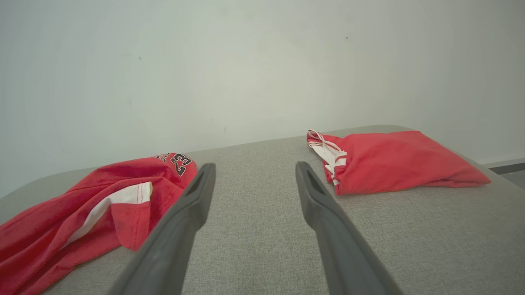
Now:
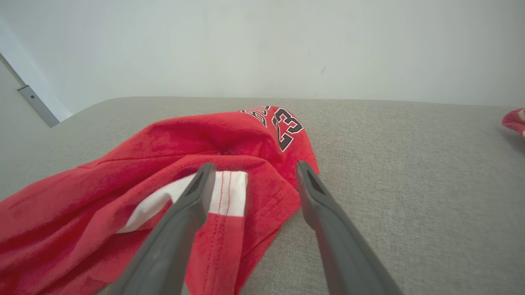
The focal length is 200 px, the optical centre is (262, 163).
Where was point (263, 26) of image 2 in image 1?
[176, 105]
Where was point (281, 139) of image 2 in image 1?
[179, 169]
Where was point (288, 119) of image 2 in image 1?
[183, 158]
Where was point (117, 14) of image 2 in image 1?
[52, 106]
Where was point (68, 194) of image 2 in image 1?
[46, 213]
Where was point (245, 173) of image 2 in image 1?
[150, 183]
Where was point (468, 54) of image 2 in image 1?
[307, 106]
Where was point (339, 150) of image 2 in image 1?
[219, 171]
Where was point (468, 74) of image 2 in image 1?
[312, 117]
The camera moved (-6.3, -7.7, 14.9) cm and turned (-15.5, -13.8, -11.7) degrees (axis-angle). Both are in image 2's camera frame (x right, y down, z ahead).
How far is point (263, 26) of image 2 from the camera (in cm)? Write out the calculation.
Same point in image 1: (176, 105)
Lens distortion: small
Corrected for the turn = (176, 105) rotated by (15.5, 13.8, 11.7) degrees = (241, 33)
Parallax in x = 241 - 263 = -22 px
Pixels from centre = 241 - 262 = -21 px
Depth = (focal length · move right - pixels from centre · move ahead) / parallax = (200 · (-6.3) - (-21) · 14.9) / (-22) = (-1260 - (-312.9)) / (-22) = -947.1 / (-22) = 43.1 cm
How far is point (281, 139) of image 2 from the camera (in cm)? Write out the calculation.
Same point in image 1: (179, 169)
Lens distortion: small
Corrected for the turn = (179, 169) rotated by (15.5, 13.8, 11.7) degrees = (235, 104)
Parallax in x = 235 - 281 = -46 px
Pixels from centre = 235 - 262 = -27 px
Depth = (focal length · move right - pixels from centre · move ahead) / parallax = (200 · (-6.3) - (-27) · 14.9) / (-46) = (-1260 - (-402.3)) / (-46) = -857.7 / (-46) = 18.6 cm
